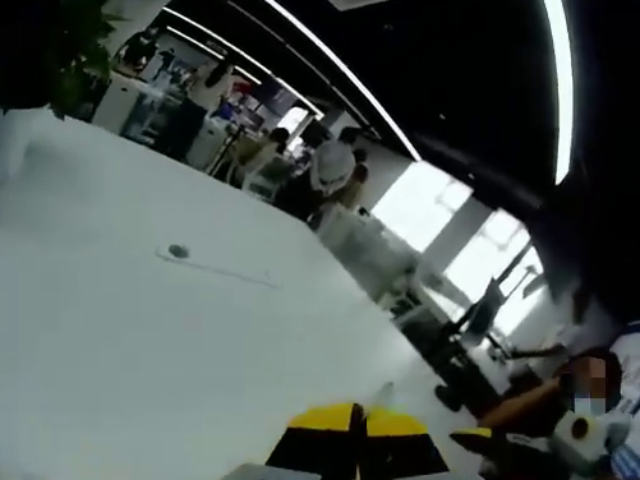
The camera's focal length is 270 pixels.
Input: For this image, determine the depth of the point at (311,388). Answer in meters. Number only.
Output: 0.352
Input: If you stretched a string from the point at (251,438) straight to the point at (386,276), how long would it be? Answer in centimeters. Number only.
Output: 97.4
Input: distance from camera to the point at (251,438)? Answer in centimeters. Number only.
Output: 22.3
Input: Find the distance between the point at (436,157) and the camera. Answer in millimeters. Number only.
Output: 4527
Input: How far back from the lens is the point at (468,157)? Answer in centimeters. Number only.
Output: 353.0
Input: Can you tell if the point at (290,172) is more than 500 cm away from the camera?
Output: no
